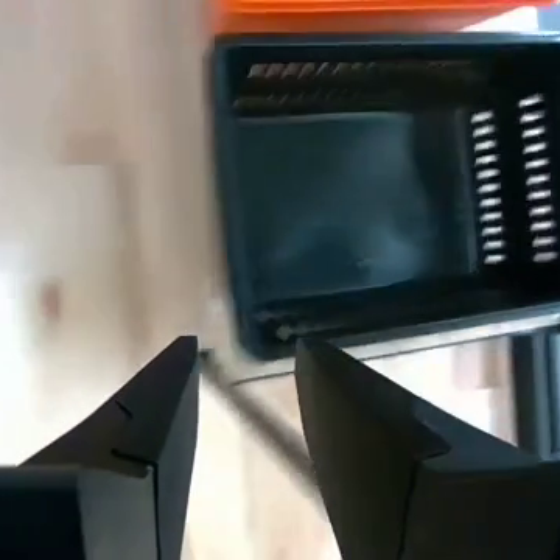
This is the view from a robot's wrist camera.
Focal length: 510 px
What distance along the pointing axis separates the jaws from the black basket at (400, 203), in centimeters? 17.1 cm
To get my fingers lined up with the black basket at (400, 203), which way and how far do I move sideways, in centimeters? right: 9.2 cm
